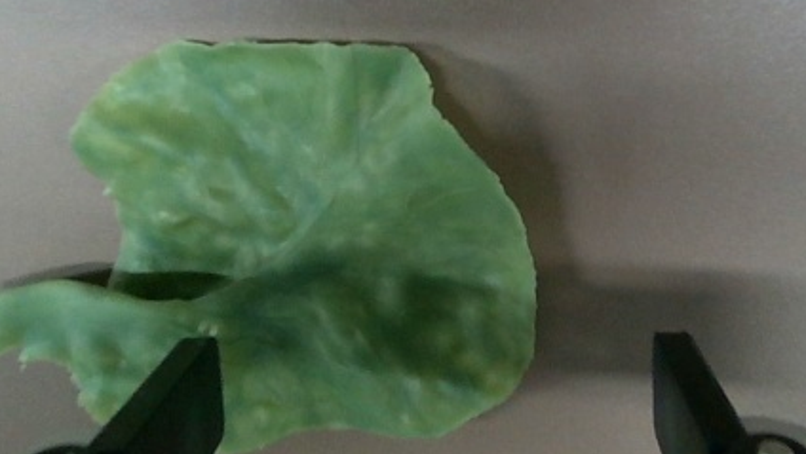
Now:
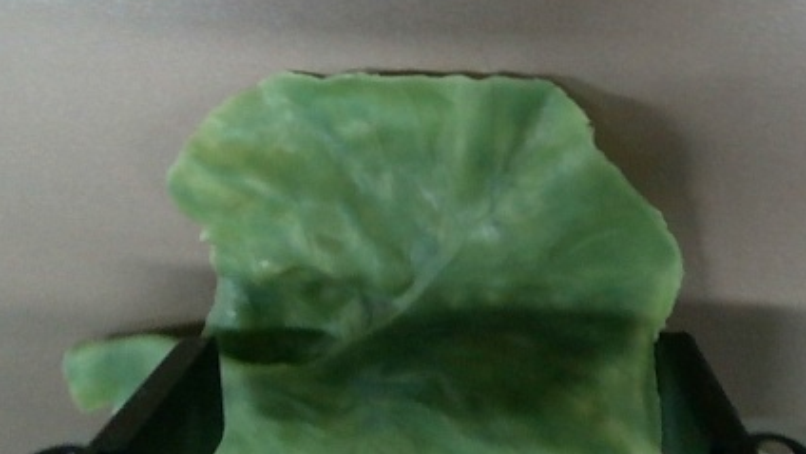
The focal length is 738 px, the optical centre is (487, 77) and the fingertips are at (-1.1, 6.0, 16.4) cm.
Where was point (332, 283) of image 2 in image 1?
[223, 230]
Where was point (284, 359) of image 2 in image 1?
[179, 297]
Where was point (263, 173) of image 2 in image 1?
[159, 132]
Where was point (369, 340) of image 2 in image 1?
[256, 280]
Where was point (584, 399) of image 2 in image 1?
[446, 333]
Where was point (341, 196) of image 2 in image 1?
[231, 151]
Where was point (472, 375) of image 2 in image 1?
[347, 311]
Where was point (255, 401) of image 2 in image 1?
[150, 333]
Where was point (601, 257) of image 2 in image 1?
[453, 209]
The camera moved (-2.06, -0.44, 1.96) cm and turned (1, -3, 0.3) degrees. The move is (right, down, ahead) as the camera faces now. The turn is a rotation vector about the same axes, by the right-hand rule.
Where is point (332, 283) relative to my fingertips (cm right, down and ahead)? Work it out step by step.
In image 1: (223, 230)
Lens distortion: small
Without the rotation = (223, 230) rotated by (-1, 3, -0.3) degrees = (266, 242)
Parallax in x = 266 − 332 = -66 px
Pixels from centre = 266 − 487 = -221 px
Depth = (focal length × move right − pixels from centre × move ahead) / parallax = (738 × (-2.06) − (-221) × 1.96) / (-66) = (-1520.28 − (-433.16)) / (-66) = -1087.12 / (-66) = 16.5 cm
Right of the camera = (x − centre x) × depth / focal length = (332 − 487) × 16.5 / 738 = -3.5 cm
Down from the camera = (y − centre y) × depth / focal length = (283 − 77) × 16.5 / 738 = 4.6 cm
Offset = (right, down, depth) − fingertips = (-3.5, 4.6, 16.5) − (-1.1, 6.0, 16.4) = (-2.4, -1.4, 0.1) cm
If I closed now, would that point be between the fingertips? maybe
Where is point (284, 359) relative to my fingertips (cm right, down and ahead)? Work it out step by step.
In image 1: (179, 297)
Lens distortion: small
Without the rotation = (179, 297) rotated by (-1, 3, -0.3) degrees = (223, 308)
Parallax in x = 223 − 284 = -61 px
Pixels from centre = 223 − 487 = -264 px
Depth = (focal length × move right − pixels from centre × move ahead) / parallax = (738 × (-2.06) − (-264) × 1.96) / (-61) = (-1520.28 − (-517.44)) / (-61) = -1002.84 / (-61) = 16.4 cm
Right of the camera = (x − centre x) × depth / focal length = (284 − 487) × 16.4 / 738 = -4.5 cm
Down from the camera = (y − centre y) × depth / focal length = (359 − 77) × 16.4 / 738 = 6.3 cm
Offset = (right, down, depth) − fingertips = (-4.5, 6.3, 16.4) − (-1.1, 6.0, 16.4) = (-3.4, 0.3, 0.0) cm
If I closed now, would that point be between the fingertips? maybe
